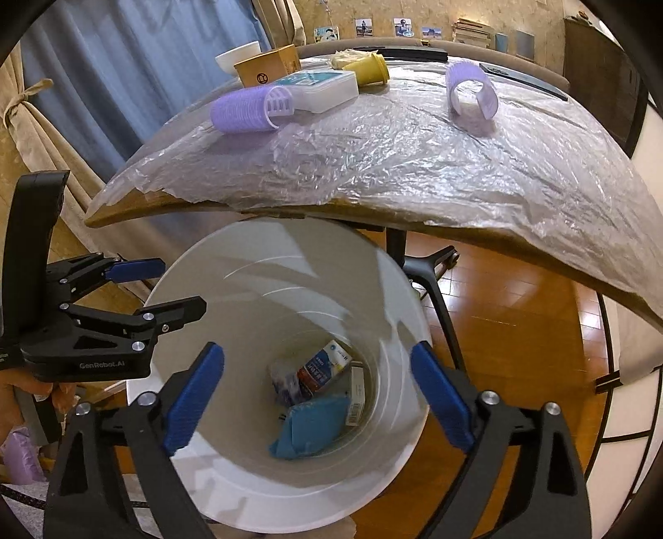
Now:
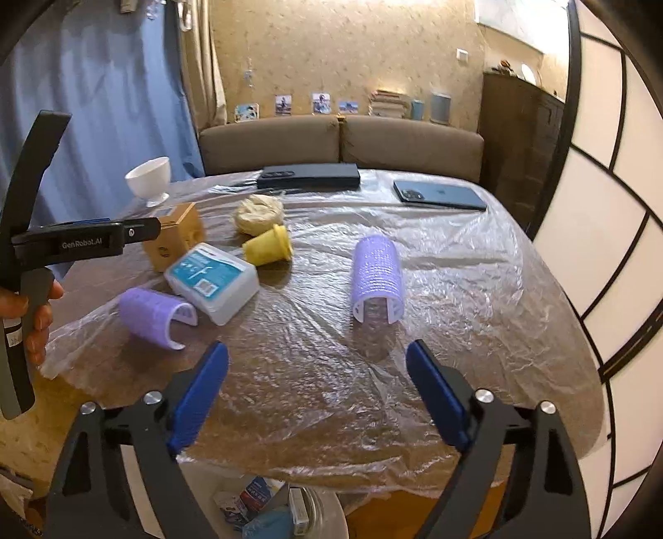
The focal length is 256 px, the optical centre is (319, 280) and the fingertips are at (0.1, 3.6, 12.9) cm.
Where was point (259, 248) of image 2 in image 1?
[358, 69]
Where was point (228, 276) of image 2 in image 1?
[329, 76]
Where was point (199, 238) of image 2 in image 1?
[298, 67]
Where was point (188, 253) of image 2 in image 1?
[287, 76]
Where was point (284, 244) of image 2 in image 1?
[383, 65]
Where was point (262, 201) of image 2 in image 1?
[357, 53]
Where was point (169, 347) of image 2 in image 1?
[262, 125]
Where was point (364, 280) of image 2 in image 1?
[459, 77]
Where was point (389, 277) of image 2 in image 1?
[482, 79]
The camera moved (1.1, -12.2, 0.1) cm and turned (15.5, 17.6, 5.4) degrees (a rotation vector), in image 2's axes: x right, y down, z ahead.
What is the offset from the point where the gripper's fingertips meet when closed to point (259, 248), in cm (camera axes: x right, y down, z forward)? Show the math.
Match in image 1: (358, 69)
Lens distortion: too large to triangulate
Depth by eye ~ 23.3 cm
Right of the camera ~ -5.6 cm
Down from the camera ~ -3.0 cm
From the fingertips = (right, down, depth) - fingertips = (-5.6, -3.0, 23.3) - (0.1, 3.6, 12.9) = (-5.7, -6.6, 10.4) cm
Between the fingers? no
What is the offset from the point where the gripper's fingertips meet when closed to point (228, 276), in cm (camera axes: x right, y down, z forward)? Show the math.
Match in image 1: (329, 76)
Lens distortion: too large to triangulate
Depth by eye ~ 20.4 cm
Right of the camera ~ -7.6 cm
Down from the camera ~ -0.3 cm
From the fingertips = (right, down, depth) - fingertips = (-7.6, -0.3, 20.4) - (0.1, 3.6, 12.9) = (-7.7, -3.9, 7.5) cm
Between the fingers? no
